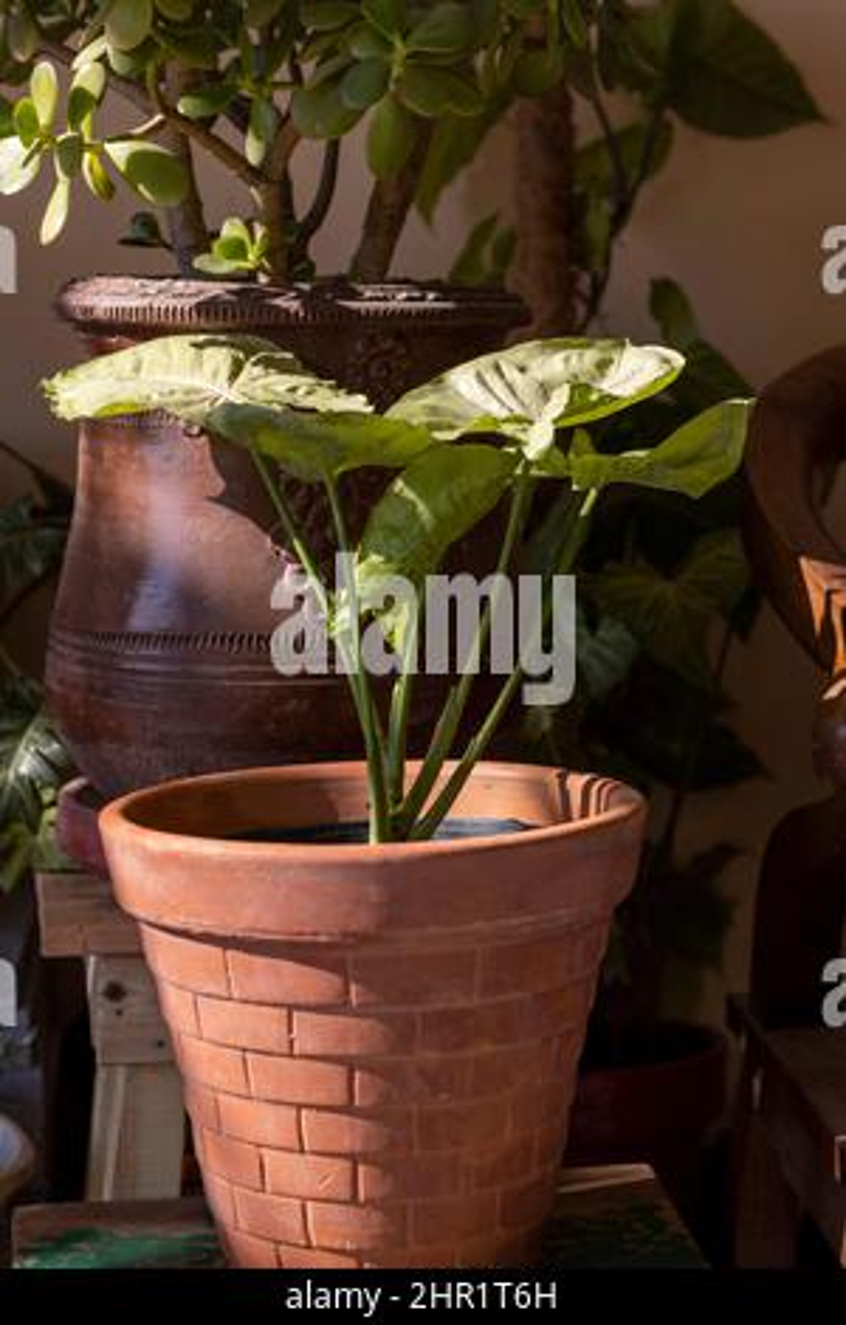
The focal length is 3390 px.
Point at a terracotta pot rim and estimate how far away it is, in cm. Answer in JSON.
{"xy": [379, 852], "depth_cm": 144.7}
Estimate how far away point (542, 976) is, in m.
1.490
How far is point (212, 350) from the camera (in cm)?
156.2
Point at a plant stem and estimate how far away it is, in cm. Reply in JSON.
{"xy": [475, 658], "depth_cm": 152.4}
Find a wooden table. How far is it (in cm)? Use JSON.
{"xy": [190, 1239], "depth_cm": 160.9}
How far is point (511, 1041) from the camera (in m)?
1.494
